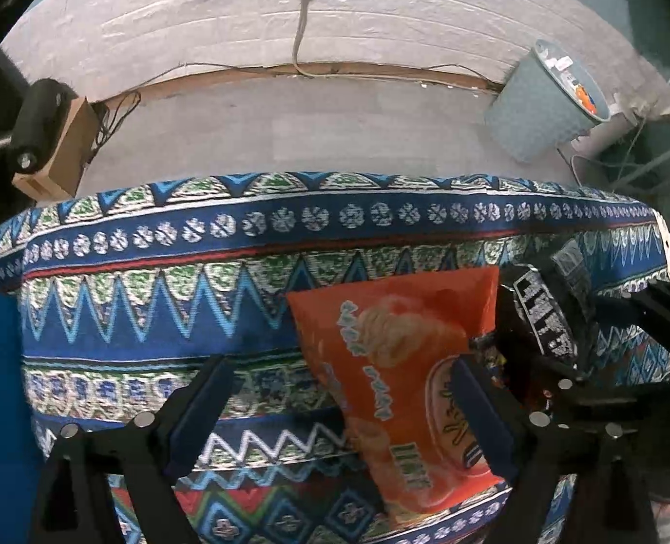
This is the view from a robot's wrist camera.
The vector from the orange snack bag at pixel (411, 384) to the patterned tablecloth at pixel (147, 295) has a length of 12.5cm.
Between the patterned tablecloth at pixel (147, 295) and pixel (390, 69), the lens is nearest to the patterned tablecloth at pixel (147, 295).
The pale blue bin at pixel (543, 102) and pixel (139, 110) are 92.9cm apart.
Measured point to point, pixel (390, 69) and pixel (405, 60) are 4.6cm apart.
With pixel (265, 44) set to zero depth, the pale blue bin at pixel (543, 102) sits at -7.2cm.
